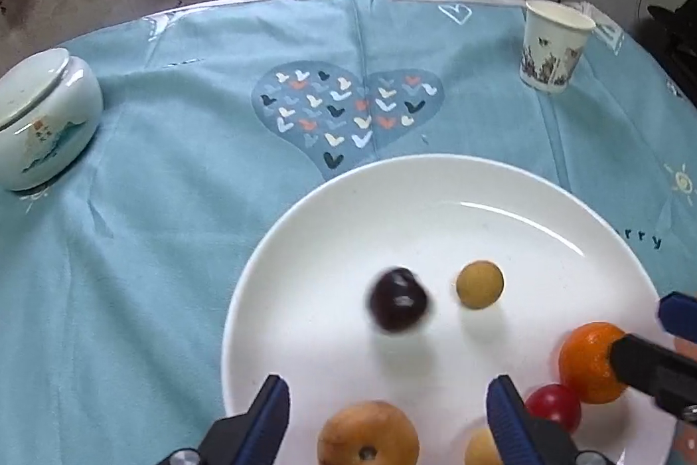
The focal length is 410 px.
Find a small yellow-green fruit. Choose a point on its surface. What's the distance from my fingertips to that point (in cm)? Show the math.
Where the fingertips would meet: at (385, 383), depth ≈ 13.1 cm
Small yellow-green fruit: at (479, 285), depth ≈ 22.0 cm
Ahead = object depth - fingertip depth = 22.0 - 13.1 = 8.9 cm
Right of the fingertips ≈ 5.1 cm
Down from the fingertips ≈ -3.0 cm
Total distance = √(ahead² + right² + down²) = √(8.9² + 5.1² + (-3.0)²) = 10.7 cm
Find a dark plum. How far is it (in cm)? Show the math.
Position in the image: (398, 298)
Opposite edges: (371, 319), (421, 283)
Size in pixels = √((421 - 371)² + (319 - 283)²) = 62 px
Actual size ≈ 3.2 cm
Depth = focal length · actual size / size in pixels = 410 · 3.2 / 62 = 21.2 cm
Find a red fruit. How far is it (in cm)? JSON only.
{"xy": [555, 404], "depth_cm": 18.3}
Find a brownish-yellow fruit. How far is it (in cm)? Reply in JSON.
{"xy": [368, 448], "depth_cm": 16.3}
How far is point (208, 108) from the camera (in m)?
0.31
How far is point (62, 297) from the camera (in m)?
0.21
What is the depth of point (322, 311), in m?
0.23
